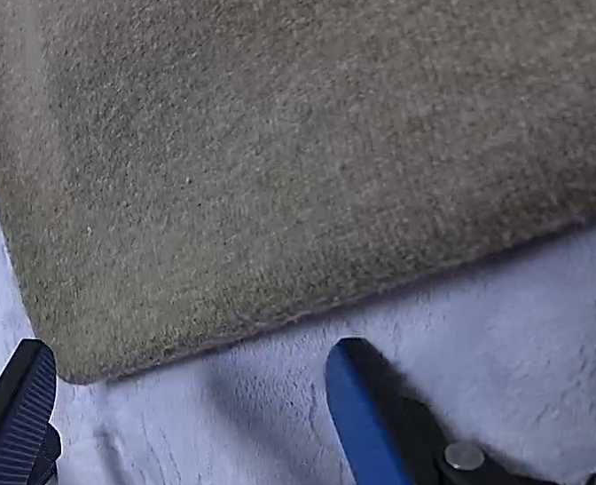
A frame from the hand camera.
The spot at pixel (66, 89) — depth? Give it in centimeters.
Answer:
13.8 cm from the camera.
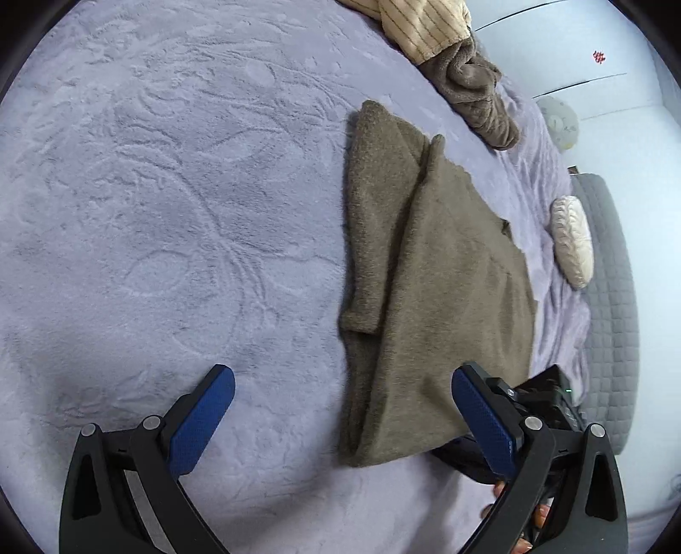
The spot at pixel (350, 134) — depth? Give it in centimeters.
Answer:
16.1 cm from the camera.
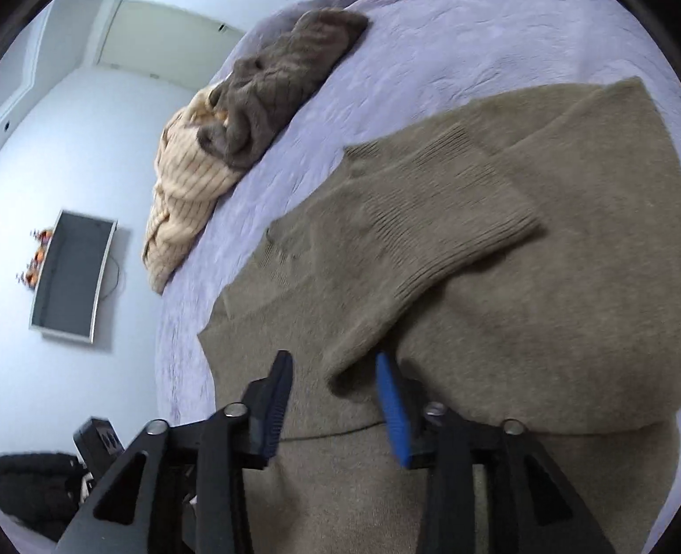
The spot at pixel (482, 408) — depth? Give it in centimeters.
Answer:
9.6 cm from the camera.
